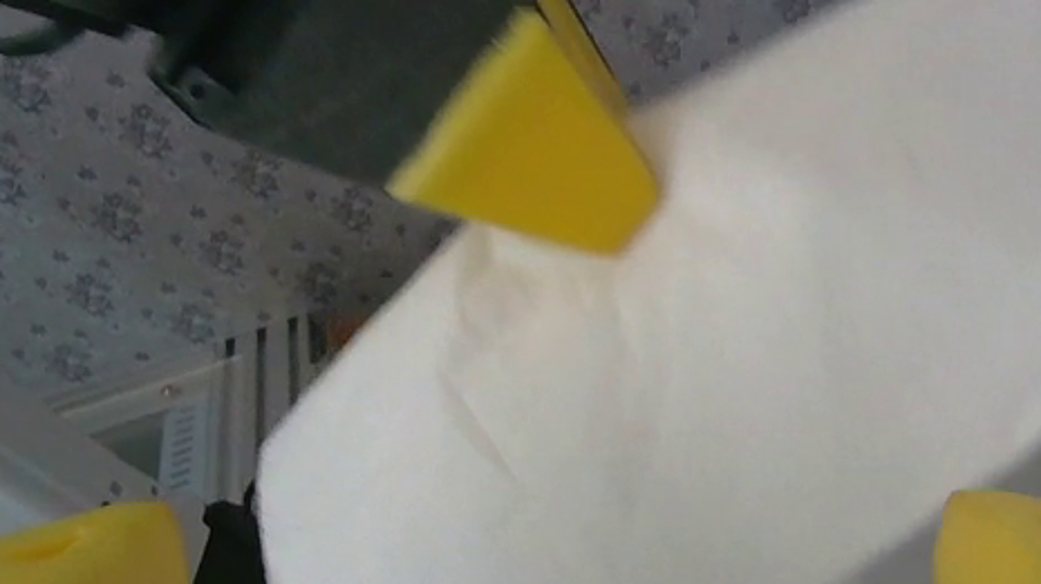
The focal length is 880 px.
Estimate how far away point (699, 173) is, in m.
0.142
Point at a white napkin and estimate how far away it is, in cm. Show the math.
Position in the image: (974, 195)
Opposite edges: (663, 105), (931, 518)
Size in the image = √((931 − 663)² + (518 − 105)²) = 492 px
True size ≈ 7.4 cm
Distance = focal length × true size ÷ size in the image = 880 × 7.4 ÷ 492 = 13.2 cm
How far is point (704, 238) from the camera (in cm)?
13.9
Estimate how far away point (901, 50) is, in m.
0.137
